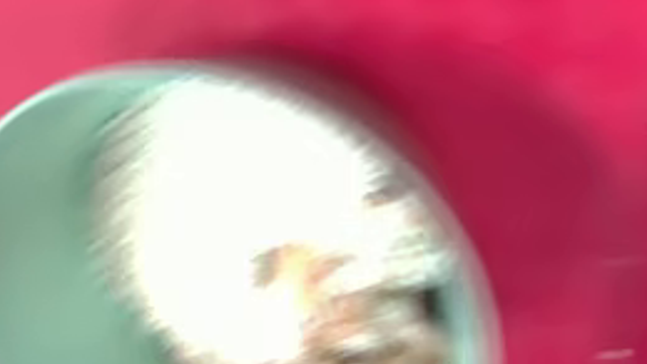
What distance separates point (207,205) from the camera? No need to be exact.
About 20 centimeters.
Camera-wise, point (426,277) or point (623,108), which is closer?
Point (623,108).
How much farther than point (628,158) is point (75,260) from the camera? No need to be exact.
About 4 centimeters.
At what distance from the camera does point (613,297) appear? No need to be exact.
About 19 centimeters.
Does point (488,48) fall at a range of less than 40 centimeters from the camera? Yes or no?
Yes.
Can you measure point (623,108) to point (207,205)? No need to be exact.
About 10 centimeters.
